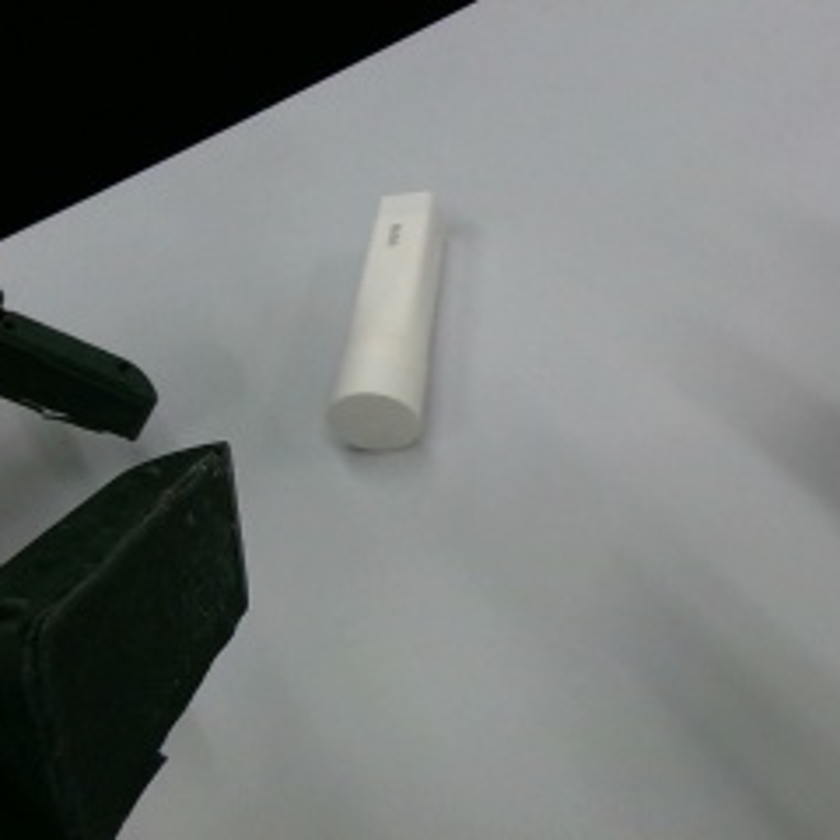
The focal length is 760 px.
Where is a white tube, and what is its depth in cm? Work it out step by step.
Location: (376, 414)
Edge pixels: (355, 316), (431, 325)
Size in the image = √((431 − 355)² + (325 − 316)²) = 77 px
Real size ≈ 2.1 cm
Depth = focal length × real size / size in the image = 760 × 2.1 / 77 = 20.7 cm
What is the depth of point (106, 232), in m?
0.30
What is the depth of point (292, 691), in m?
0.17
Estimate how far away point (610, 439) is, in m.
0.20
